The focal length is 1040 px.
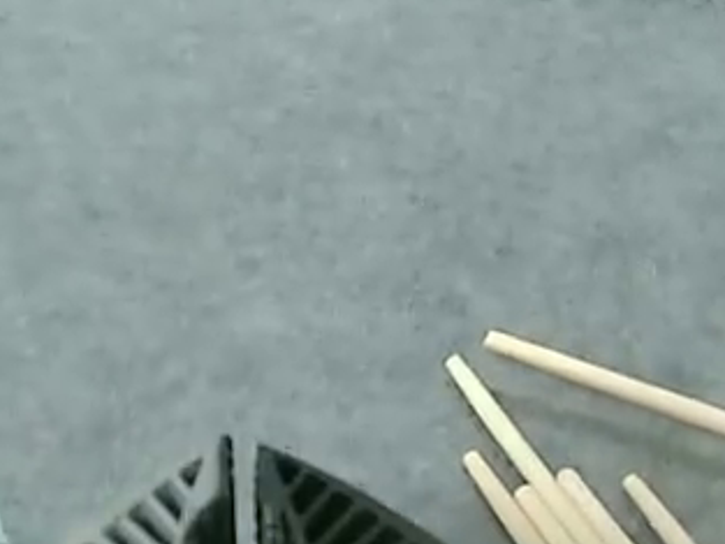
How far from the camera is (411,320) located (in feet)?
0.91

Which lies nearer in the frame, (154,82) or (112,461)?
(112,461)

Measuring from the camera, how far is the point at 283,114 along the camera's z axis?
0.33 meters

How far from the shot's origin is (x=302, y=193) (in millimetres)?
309

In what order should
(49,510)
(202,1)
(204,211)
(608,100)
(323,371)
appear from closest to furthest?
(49,510) < (323,371) < (204,211) < (608,100) < (202,1)

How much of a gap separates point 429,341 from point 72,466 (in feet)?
0.31

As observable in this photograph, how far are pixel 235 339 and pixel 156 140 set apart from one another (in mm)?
83

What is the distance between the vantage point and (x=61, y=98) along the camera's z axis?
33.6 centimetres

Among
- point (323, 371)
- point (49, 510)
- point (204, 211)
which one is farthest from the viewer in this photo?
point (204, 211)

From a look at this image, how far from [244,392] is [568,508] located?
0.08m

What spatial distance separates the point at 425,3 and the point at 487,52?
1.35 inches

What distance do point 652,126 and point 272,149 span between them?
11.8cm

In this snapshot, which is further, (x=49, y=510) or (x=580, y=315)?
(x=580, y=315)

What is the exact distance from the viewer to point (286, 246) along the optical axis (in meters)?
0.29

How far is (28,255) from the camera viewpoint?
0.954 feet

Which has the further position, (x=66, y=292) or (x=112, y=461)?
(x=66, y=292)

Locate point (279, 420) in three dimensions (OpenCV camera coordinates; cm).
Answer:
(-2.1, 3.7, 25.7)

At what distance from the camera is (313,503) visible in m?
0.12

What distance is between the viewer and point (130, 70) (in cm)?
34.5

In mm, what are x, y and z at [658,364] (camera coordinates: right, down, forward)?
(75, 24, 270)

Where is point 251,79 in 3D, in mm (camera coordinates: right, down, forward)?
(-36, -63, 343)

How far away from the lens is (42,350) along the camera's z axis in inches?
10.61

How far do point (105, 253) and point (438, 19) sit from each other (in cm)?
14.8
